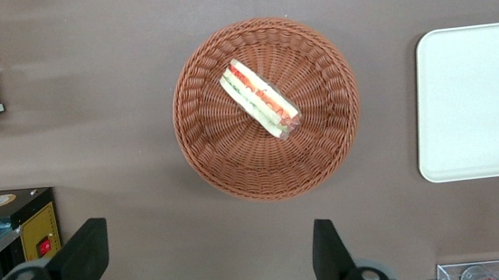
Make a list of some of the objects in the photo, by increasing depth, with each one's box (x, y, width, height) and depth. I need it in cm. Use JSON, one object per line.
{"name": "wrapped sandwich", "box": [220, 60, 81, 79], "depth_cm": 51.5}
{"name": "brown wicker basket", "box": [174, 18, 185, 183], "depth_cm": 60.9}

